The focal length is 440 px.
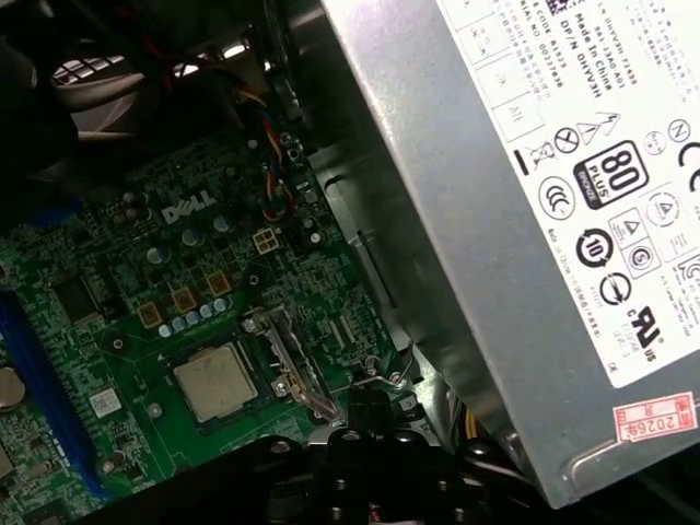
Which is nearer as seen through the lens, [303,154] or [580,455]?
[580,455]

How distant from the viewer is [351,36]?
0.072 metres

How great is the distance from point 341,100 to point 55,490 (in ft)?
0.796

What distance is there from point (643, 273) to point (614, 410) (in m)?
0.025

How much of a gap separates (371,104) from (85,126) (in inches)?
4.87

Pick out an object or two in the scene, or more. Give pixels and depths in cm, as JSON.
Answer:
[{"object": "cpu", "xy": [216, 381], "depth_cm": 21.2}, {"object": "grey power supply", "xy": [525, 219], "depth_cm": 7.5}]

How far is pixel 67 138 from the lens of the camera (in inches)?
4.76

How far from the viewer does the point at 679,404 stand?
7.8cm

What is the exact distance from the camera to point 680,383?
0.077 metres

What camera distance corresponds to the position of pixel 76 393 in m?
0.216

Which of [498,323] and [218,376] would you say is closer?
[498,323]

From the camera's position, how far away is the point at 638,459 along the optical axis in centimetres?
7.8

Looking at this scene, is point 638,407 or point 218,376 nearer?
point 638,407

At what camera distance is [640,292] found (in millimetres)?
76

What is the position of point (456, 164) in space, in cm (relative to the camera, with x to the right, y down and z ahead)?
(1.9, -1.8, 7.4)

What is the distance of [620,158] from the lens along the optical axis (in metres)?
0.075

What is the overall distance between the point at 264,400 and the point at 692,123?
7.75 inches

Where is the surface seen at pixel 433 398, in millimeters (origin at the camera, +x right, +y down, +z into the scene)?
(46, 68, 231)
